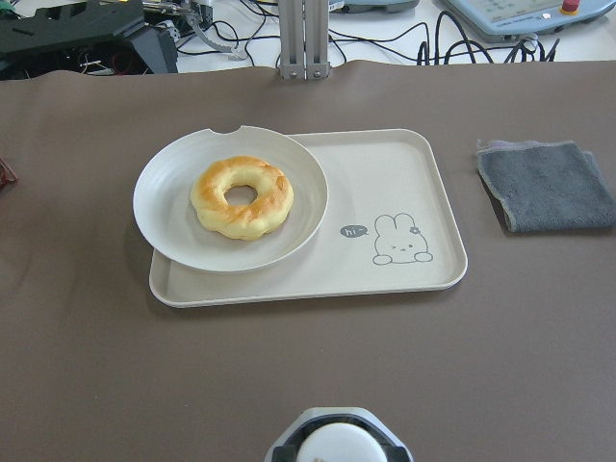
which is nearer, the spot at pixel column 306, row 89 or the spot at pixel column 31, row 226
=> spot at pixel column 31, row 226
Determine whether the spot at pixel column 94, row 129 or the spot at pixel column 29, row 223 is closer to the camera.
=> spot at pixel column 29, row 223
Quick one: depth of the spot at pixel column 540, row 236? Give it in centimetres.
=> 46.1
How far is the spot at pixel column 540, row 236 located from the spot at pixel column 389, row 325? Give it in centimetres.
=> 19.2
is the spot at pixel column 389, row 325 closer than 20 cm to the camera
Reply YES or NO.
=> NO
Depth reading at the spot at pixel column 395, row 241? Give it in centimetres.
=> 46.0
